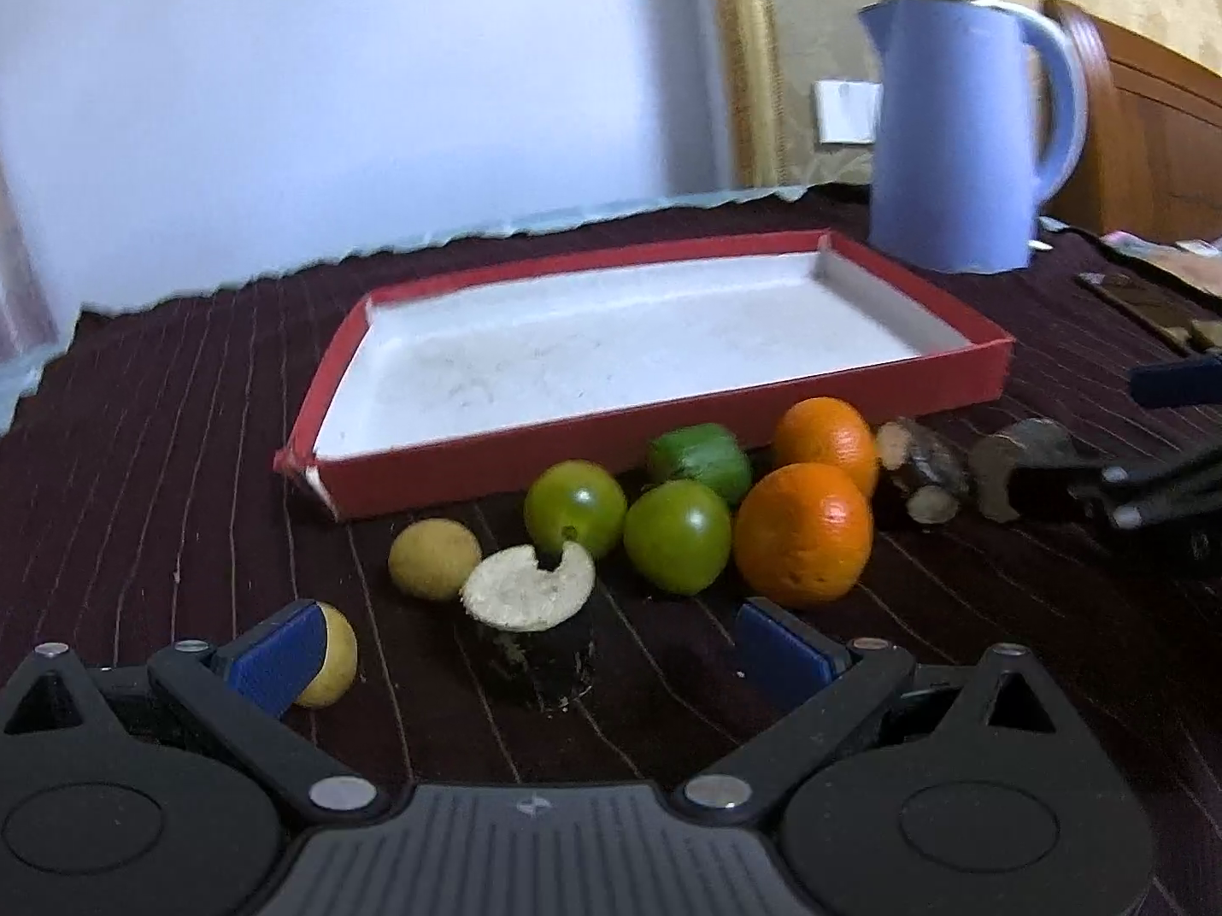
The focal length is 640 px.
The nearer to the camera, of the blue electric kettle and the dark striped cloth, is the dark striped cloth.
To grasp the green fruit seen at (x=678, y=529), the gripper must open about 3.4 centimetres.
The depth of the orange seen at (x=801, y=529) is 16.6 centimetres.
